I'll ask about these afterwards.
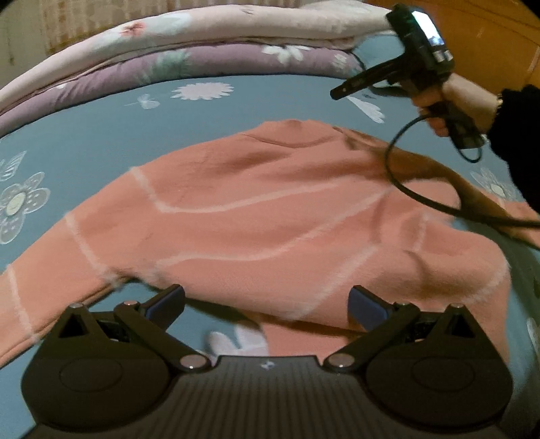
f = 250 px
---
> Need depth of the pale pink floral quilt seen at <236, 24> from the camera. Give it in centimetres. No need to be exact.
52
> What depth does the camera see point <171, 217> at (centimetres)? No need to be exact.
25
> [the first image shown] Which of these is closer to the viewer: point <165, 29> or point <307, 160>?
point <307, 160>
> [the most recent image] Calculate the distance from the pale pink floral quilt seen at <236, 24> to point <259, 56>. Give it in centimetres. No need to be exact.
12
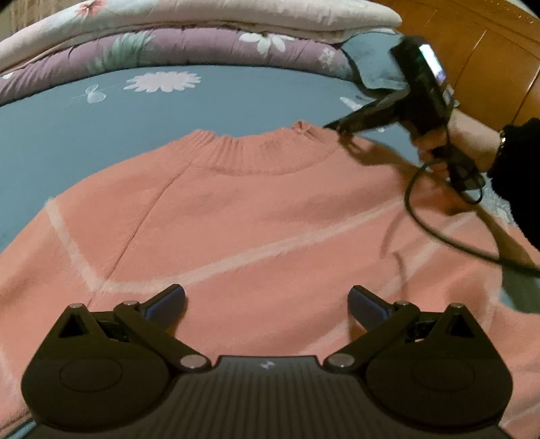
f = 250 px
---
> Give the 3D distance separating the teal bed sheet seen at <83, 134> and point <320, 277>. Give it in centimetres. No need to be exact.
32
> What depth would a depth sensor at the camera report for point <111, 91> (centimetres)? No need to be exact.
34
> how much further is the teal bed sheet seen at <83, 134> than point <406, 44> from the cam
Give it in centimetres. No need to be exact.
9
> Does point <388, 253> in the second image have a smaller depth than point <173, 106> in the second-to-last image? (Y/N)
Y
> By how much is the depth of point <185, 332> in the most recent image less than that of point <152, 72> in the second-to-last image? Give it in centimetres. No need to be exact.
42
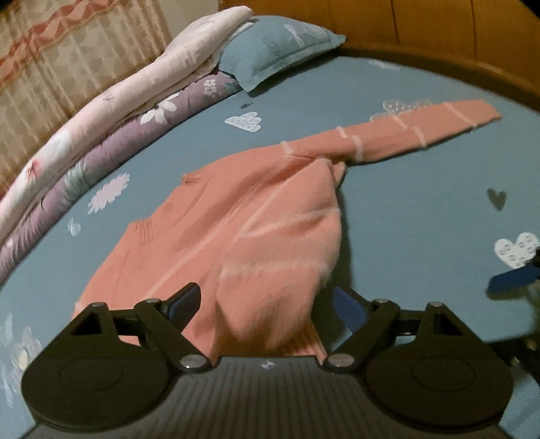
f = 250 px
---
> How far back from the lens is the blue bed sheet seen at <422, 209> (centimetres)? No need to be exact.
26
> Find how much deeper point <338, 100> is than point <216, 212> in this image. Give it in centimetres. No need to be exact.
15
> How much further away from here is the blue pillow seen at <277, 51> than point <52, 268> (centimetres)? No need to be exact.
19
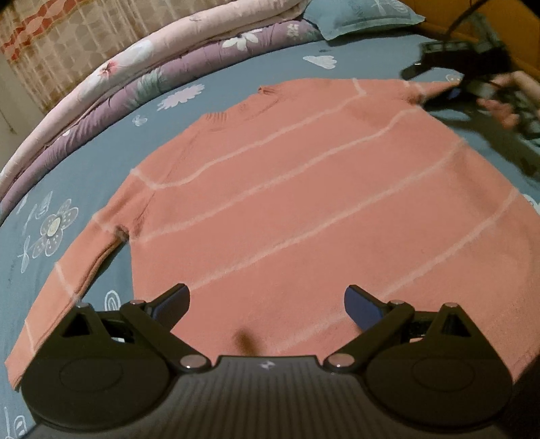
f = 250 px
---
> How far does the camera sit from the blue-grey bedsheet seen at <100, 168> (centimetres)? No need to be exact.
48
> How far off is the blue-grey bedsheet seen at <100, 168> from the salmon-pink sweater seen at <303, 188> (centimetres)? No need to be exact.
49
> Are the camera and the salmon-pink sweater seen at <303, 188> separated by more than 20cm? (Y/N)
Y
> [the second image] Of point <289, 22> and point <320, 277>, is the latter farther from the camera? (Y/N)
N
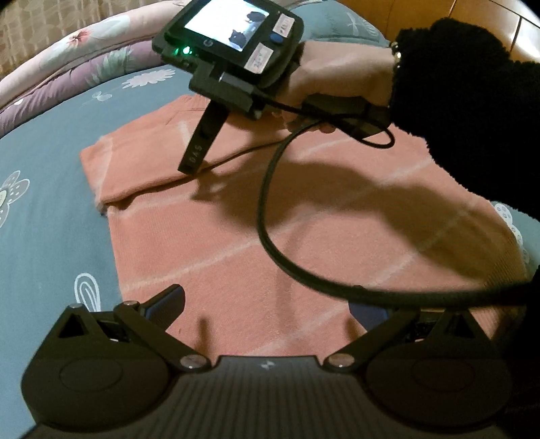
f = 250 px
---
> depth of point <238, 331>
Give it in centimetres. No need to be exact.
17
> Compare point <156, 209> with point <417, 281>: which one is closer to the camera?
point <417, 281>
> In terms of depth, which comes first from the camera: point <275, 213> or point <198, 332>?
point <198, 332>
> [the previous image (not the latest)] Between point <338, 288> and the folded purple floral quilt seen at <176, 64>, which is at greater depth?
folded purple floral quilt seen at <176, 64>
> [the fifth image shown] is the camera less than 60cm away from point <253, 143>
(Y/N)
Y
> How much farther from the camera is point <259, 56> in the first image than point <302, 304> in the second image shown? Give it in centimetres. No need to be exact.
45
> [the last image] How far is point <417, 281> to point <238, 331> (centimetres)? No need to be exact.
16
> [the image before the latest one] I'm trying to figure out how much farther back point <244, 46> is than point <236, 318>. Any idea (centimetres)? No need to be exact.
45
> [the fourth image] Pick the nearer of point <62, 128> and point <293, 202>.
point <293, 202>
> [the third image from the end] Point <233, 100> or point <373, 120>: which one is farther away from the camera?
point <233, 100>
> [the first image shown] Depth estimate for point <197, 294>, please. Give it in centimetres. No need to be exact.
18
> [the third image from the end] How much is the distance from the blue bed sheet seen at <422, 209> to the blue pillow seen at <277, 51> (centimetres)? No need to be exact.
64
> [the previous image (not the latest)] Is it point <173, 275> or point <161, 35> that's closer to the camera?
point <173, 275>
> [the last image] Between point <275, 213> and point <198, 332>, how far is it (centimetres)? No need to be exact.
13
